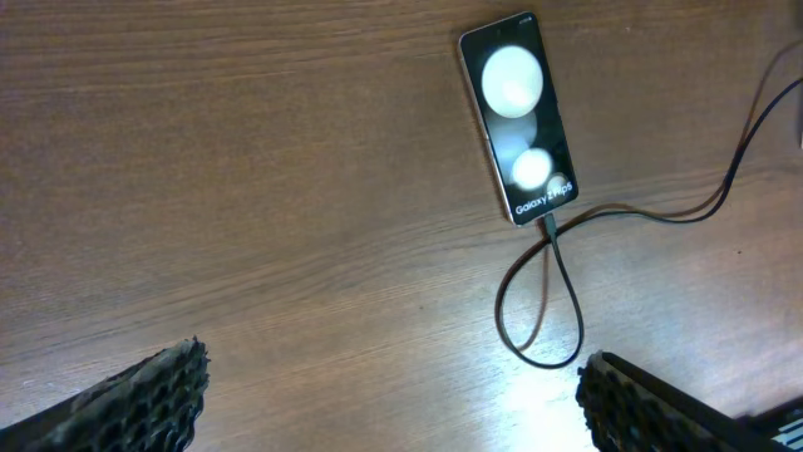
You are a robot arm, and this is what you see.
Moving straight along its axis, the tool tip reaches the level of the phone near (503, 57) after 10.9in.
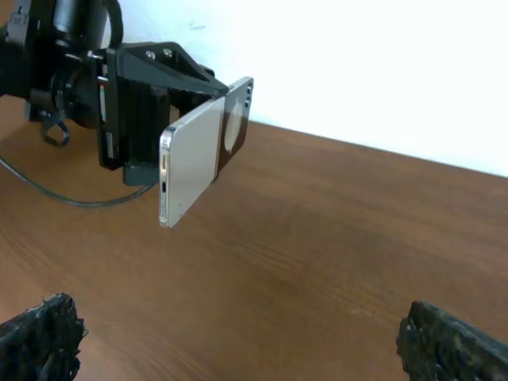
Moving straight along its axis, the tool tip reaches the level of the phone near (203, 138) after 6.5in.
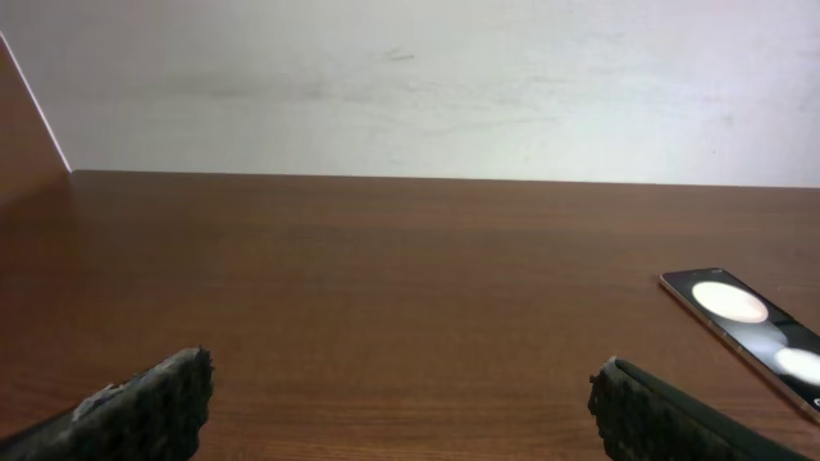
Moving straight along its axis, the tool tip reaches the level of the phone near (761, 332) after 7.7in.
